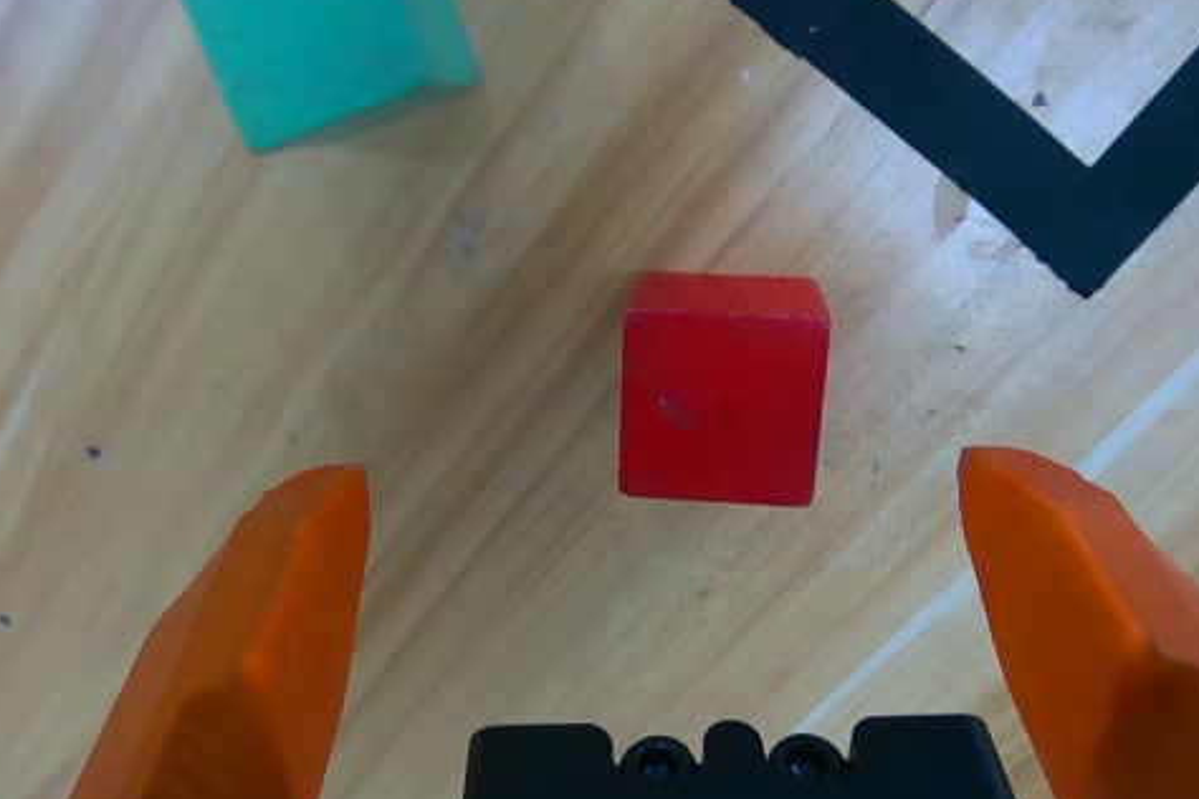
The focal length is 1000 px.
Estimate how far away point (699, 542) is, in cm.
25.2
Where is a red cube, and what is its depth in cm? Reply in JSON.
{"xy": [722, 347], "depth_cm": 19.3}
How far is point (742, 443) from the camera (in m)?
0.199
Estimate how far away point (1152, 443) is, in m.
0.229
